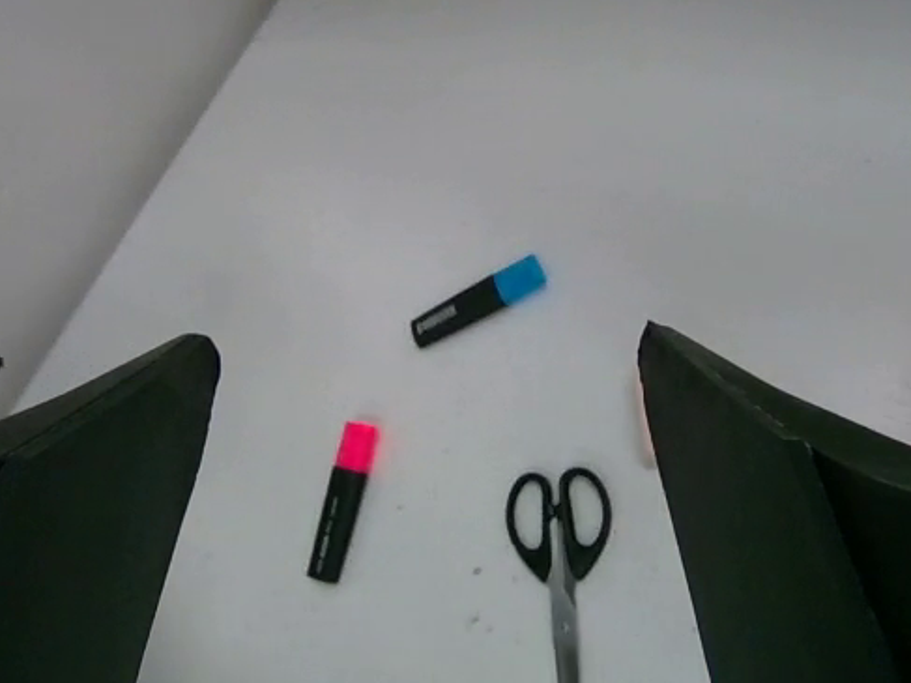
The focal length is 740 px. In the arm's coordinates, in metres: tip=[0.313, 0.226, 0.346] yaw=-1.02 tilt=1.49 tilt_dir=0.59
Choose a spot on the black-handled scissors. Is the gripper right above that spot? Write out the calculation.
Black-handled scissors: at (563, 573)
Spot straight below the gripper: (714, 600)
Gap right in the image ≈ -0.080 m
Gap up in the image ≈ 0.020 m
Image right, in the arm's axes = (cos(yaw), sin(yaw)) = (cos(-1.02), sin(-1.02)) = (0.523, -0.852)
Image up, in the arm's axes = (-sin(yaw), cos(yaw)) = (0.852, 0.523)
Move = gap right * image right + gap up * image up = -0.080 * (0.523, -0.852) + 0.020 * (0.852, 0.523) = (-0.025, 0.079) m
New position = tip + move = (0.313, 0.226) + (-0.025, 0.079) = (0.288, 0.305) m
Length of the move = sqrt((-0.025)^2 + 0.079^2) = 0.083 m
Lined up (within 0.02 m)? 0.083 >= 0.02, so no
